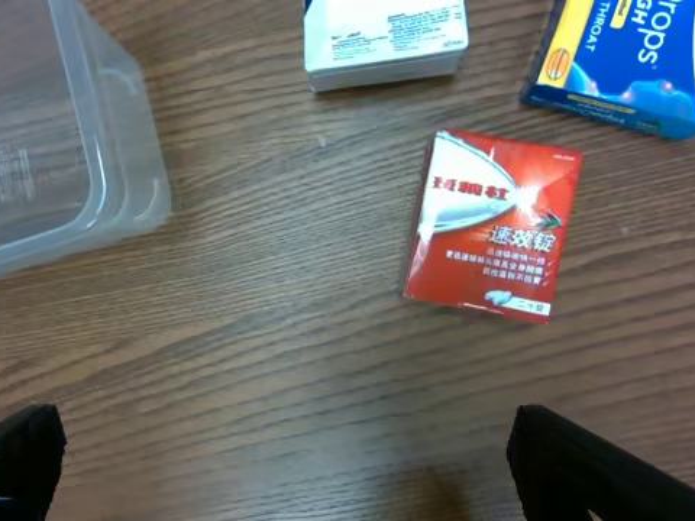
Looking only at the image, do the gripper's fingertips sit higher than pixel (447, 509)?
yes
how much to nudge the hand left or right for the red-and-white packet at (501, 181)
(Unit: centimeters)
10.9 to the right
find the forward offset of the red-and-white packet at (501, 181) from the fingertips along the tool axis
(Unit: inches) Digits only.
6.1
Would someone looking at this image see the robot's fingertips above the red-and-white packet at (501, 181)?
no
